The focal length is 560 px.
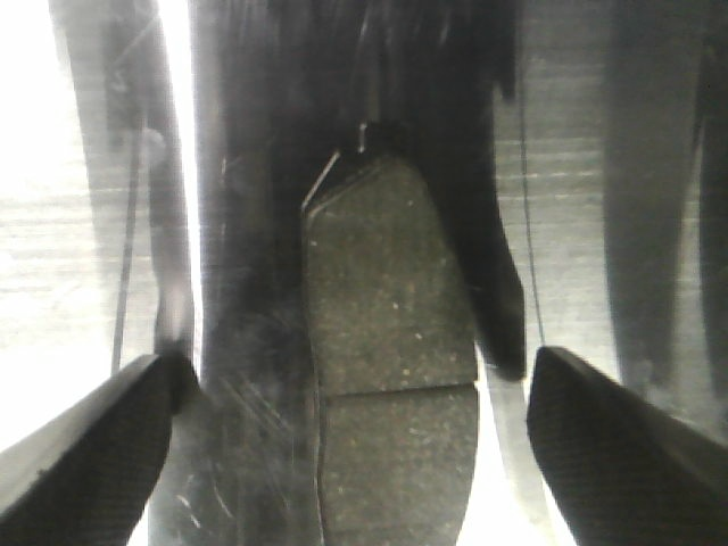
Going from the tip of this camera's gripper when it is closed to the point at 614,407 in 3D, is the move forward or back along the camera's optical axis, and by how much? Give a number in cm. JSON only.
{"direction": "back", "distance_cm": 2.9}

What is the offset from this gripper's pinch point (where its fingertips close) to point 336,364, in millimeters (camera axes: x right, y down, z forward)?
(-3, -4, 3)

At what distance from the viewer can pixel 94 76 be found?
0.115 metres

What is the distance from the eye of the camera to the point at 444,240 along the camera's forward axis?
0.127 m

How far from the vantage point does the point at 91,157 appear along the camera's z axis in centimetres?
12.0

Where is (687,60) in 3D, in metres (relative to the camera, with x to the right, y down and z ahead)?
(0.078, -0.043, 0.130)

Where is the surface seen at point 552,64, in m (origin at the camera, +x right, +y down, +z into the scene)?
(0.045, -0.041, 0.125)

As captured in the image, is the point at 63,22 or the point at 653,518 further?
the point at 63,22

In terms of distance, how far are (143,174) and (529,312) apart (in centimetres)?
9.6

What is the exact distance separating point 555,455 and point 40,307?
11.5 cm

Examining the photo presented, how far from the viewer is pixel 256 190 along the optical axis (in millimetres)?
122

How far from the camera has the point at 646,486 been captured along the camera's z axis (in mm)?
80

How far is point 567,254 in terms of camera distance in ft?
0.446

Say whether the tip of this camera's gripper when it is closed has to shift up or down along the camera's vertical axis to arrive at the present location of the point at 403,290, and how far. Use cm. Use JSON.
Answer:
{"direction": "up", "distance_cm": 2.1}

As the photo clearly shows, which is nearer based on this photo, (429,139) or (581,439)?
(581,439)

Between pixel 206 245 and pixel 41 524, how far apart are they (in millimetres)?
69

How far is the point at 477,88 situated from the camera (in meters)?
0.122

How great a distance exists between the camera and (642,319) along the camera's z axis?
0.142m

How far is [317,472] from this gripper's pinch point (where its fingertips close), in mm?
23

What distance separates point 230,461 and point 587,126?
11.6 centimetres

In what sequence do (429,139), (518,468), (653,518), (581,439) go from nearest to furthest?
(653,518), (581,439), (429,139), (518,468)

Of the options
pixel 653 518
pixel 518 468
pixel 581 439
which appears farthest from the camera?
pixel 518 468

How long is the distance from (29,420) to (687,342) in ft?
0.547

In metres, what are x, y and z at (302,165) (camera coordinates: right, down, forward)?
(-0.010, -0.018, 0.121)

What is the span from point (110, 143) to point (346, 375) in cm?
7.2

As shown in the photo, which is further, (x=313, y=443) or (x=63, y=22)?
(x=313, y=443)

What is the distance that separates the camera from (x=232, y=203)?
0.420 feet
